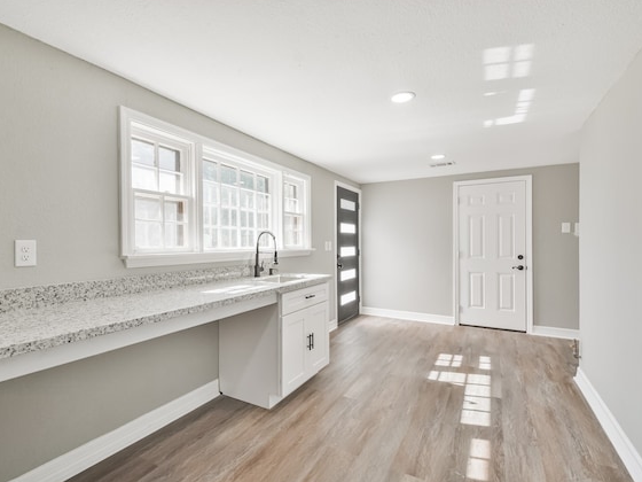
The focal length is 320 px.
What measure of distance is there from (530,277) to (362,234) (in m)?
2.42

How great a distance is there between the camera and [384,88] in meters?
2.17

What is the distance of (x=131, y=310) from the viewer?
1535mm

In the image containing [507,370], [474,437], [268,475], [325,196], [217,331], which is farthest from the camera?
[325,196]

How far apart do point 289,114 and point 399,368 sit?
2.56 metres

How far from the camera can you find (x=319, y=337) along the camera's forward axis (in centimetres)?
289

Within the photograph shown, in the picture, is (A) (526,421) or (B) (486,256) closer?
(A) (526,421)

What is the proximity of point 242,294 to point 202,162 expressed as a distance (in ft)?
3.82

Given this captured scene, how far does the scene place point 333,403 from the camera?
248 cm

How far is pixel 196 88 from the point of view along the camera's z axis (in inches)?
82.8

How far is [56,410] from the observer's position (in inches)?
62.7

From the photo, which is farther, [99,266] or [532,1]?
[99,266]

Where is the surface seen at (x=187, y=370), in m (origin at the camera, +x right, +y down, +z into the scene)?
(-1.00, 0.96, 2.33)

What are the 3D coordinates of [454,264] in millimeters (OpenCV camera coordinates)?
(1962, 346, 4824)

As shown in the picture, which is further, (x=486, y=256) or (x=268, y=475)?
(x=486, y=256)

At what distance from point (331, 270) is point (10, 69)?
3706mm

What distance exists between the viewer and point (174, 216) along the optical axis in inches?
92.1

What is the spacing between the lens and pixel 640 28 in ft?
5.30

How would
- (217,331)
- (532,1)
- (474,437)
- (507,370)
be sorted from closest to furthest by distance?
(532,1), (474,437), (217,331), (507,370)

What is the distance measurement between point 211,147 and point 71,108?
3.31 feet

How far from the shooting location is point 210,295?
1972 mm

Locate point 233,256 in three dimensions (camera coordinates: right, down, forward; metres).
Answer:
(-0.77, 0.13, 2.76)

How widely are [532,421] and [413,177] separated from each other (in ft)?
11.8
